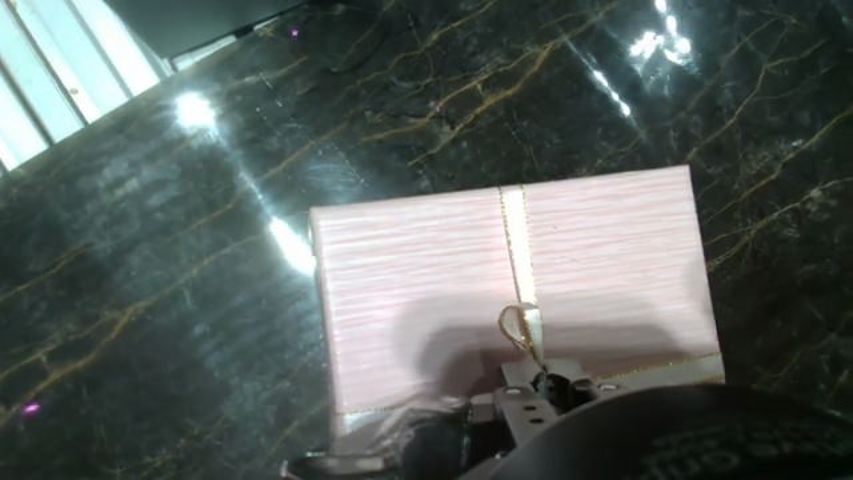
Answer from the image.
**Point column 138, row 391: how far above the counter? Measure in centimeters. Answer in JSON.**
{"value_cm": 0.0}

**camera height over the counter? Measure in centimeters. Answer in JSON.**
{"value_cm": 31.3}

